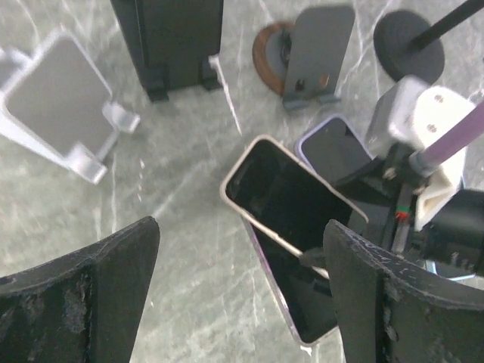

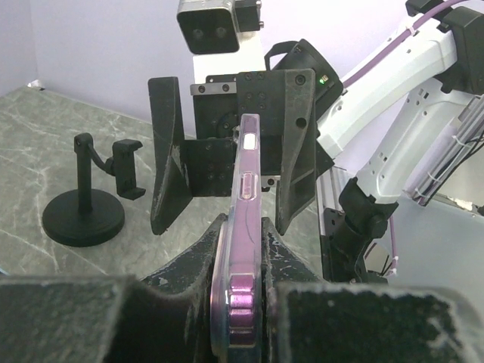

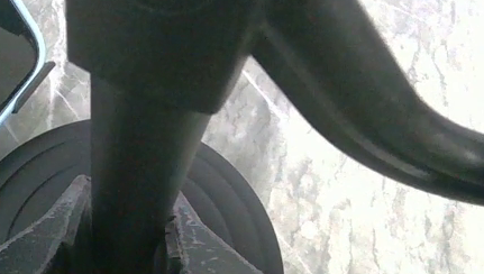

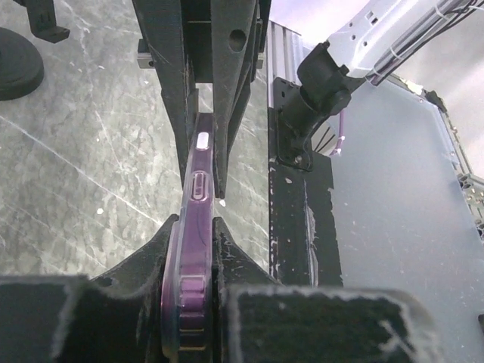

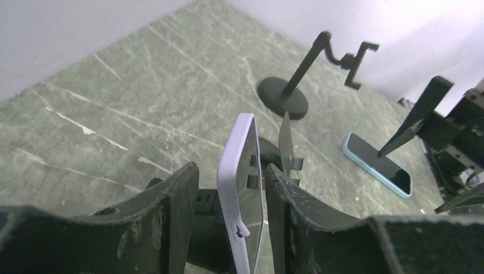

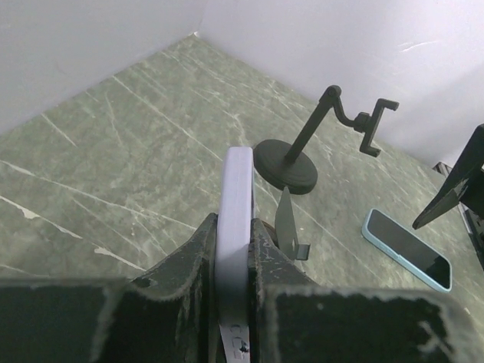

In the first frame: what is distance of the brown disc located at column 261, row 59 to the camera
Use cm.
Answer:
The brown disc located at column 261, row 59 is at a depth of 34.9 centimetres.
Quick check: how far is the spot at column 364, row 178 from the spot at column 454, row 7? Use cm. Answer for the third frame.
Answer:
The spot at column 364, row 178 and the spot at column 454, row 7 sit about 14.6 centimetres from each other.
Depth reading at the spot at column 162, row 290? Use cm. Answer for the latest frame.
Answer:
Looking through the camera, the spot at column 162, row 290 is about 7.0 centimetres away.
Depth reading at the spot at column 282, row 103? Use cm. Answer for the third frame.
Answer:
From where the picture was taken, the spot at column 282, row 103 is about 23.3 centimetres away.
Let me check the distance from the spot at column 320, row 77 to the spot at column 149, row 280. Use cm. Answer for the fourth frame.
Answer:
Taking depth into account, the spot at column 320, row 77 and the spot at column 149, row 280 are 46.5 centimetres apart.
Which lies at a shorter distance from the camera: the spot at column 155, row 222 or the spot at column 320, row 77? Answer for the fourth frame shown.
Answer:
Between the spot at column 155, row 222 and the spot at column 320, row 77, the one that comes first in depth is the spot at column 155, row 222.
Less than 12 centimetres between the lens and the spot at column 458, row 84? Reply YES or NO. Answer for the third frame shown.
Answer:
NO
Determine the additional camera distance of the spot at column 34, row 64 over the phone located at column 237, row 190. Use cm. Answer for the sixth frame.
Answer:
The extra depth of the spot at column 34, row 64 over the phone located at column 237, row 190 is 23.9 centimetres.
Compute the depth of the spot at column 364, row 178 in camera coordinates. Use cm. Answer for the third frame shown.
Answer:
Measured from the camera, the spot at column 364, row 178 is 23.2 centimetres away.
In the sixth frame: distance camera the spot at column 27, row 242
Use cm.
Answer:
Seen from the camera, the spot at column 27, row 242 lies at a depth of 29.0 centimetres.
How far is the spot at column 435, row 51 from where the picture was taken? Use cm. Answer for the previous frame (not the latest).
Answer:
Looking through the camera, the spot at column 435, row 51 is about 70.4 centimetres away.
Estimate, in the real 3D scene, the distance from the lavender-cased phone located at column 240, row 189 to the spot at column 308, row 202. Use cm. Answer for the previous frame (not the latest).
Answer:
The distance from the lavender-cased phone located at column 240, row 189 to the spot at column 308, row 202 is 7.2 centimetres.
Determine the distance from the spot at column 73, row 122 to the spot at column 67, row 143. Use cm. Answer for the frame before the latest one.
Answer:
Between the spot at column 73, row 122 and the spot at column 67, row 143, the distance is 3.2 centimetres.
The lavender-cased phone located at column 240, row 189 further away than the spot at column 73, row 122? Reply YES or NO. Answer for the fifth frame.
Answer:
NO
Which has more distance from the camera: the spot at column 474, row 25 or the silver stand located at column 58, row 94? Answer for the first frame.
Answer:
Between the silver stand located at column 58, row 94 and the spot at column 474, row 25, the object deeper in the scene is the spot at column 474, row 25.
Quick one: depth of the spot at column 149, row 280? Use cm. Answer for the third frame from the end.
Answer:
The spot at column 149, row 280 has a depth from the camera of 7.5 centimetres.
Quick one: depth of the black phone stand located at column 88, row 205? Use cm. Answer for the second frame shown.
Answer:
The black phone stand located at column 88, row 205 lies at roughly 50.0 centimetres from the camera.
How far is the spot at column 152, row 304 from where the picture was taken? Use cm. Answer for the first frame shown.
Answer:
The spot at column 152, row 304 appears at a camera distance of 27.7 centimetres.
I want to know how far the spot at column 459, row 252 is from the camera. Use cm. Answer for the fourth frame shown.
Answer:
The spot at column 459, row 252 appears at a camera distance of 64.6 centimetres.
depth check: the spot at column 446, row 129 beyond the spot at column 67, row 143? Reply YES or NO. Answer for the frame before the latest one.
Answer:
YES
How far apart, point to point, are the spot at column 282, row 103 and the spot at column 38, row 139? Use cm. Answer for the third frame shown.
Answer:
distance from the spot at column 282, row 103 to the spot at column 38, row 139 is roughly 11.3 centimetres
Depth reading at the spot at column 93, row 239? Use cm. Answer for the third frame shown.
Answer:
The image puts the spot at column 93, row 239 at a depth of 11.1 centimetres.
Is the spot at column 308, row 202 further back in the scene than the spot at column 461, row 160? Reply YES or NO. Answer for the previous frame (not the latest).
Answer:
NO
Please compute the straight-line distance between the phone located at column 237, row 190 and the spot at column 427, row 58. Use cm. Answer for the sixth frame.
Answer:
A string stretched from the phone located at column 237, row 190 to the spot at column 427, row 58 would measure 77.6 centimetres.
